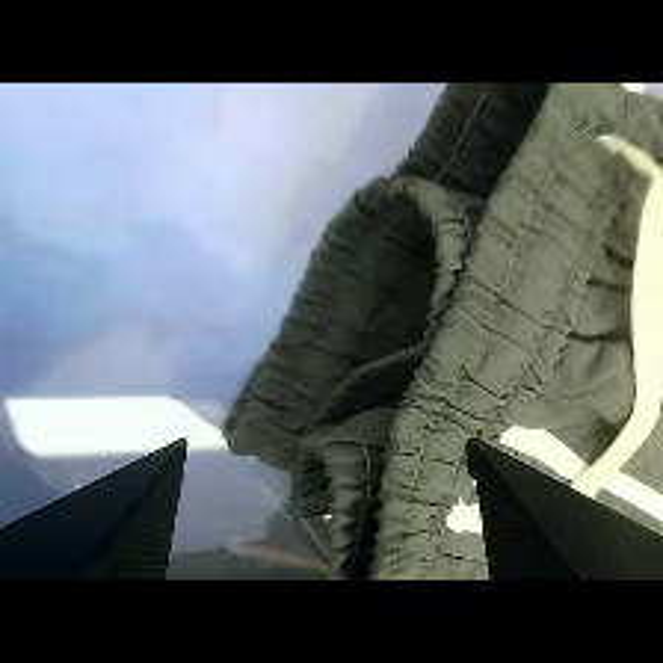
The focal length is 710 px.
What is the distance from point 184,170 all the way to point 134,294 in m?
0.040

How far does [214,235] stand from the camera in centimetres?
22.2

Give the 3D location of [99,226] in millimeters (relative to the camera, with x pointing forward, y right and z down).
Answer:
(206, -61, -34)

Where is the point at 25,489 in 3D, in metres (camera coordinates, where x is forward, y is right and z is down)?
(0.220, -0.088, 0.046)

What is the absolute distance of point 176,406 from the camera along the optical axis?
0.763ft

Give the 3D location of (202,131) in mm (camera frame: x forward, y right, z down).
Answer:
(212, -32, -63)

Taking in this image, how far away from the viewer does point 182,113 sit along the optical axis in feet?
0.683

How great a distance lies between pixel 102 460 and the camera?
8.95 inches

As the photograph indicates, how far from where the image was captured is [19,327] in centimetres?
20.6

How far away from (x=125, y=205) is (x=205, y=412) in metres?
0.073

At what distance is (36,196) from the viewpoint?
19.8 centimetres

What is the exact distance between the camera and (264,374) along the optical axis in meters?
0.241

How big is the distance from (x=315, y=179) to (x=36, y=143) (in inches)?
3.35

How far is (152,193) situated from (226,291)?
39 millimetres

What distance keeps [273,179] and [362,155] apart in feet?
0.106

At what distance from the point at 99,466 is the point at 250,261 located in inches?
3.20

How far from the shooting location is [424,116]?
0.240 metres

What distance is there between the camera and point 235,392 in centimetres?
24.1
